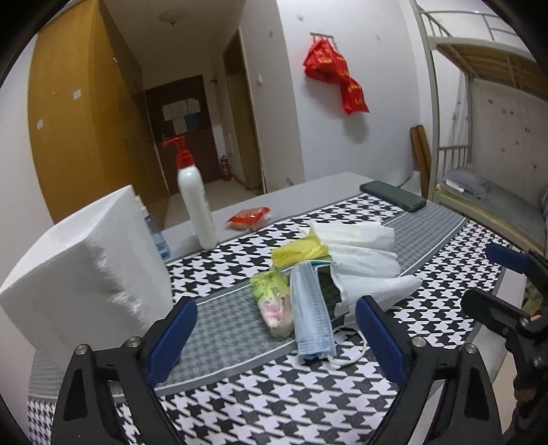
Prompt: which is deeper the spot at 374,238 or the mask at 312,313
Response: The spot at 374,238.

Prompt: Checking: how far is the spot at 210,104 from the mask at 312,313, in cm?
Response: About 391.0 centimetres.

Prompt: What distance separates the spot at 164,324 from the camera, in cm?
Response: About 8.0 centimetres.

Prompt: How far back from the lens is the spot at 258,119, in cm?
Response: About 176.9 centimetres.

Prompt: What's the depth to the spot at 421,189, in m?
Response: About 1.818 metres.

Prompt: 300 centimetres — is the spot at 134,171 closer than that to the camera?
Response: Yes.

